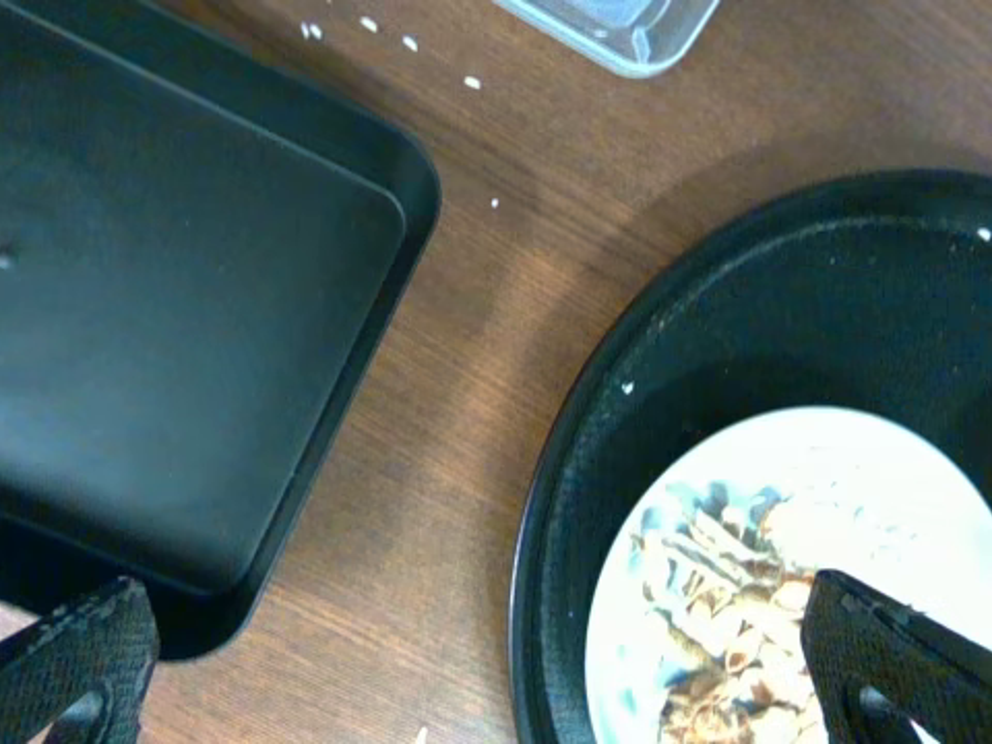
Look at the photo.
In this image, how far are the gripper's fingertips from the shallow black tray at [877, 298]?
26.9 cm
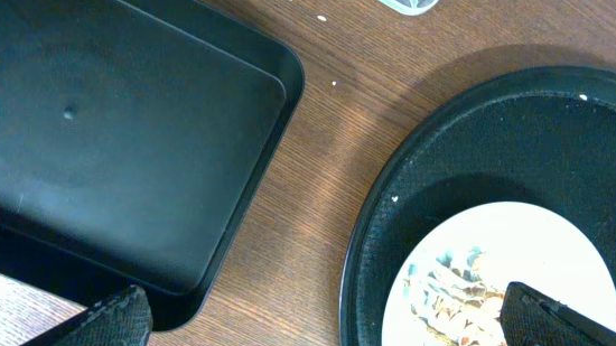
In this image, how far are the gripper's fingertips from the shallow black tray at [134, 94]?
21.9 cm
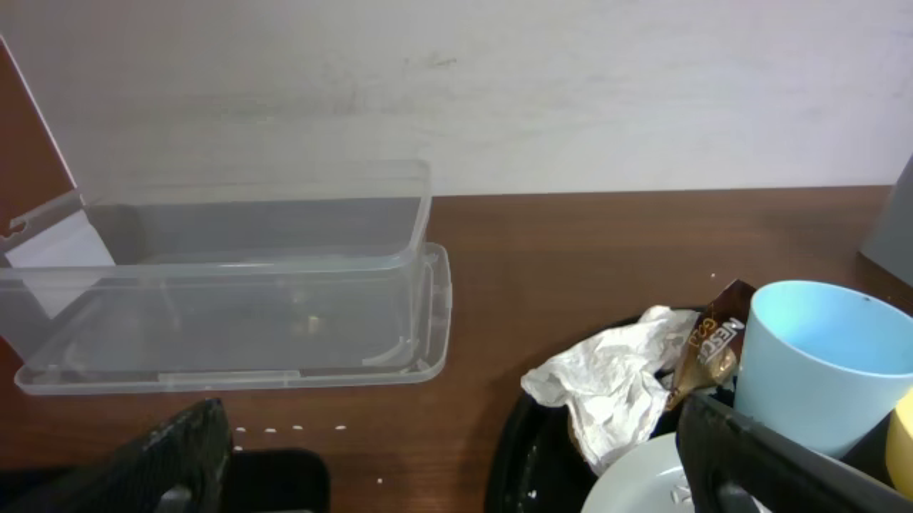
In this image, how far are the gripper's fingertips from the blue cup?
21.0 cm
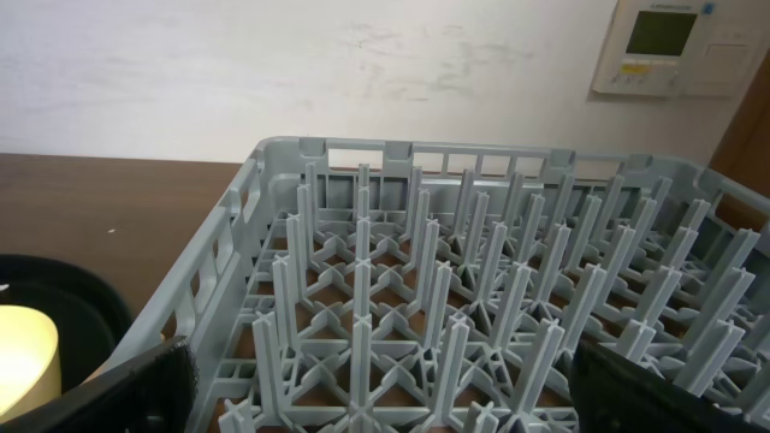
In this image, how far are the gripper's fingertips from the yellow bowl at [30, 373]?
24.5 cm
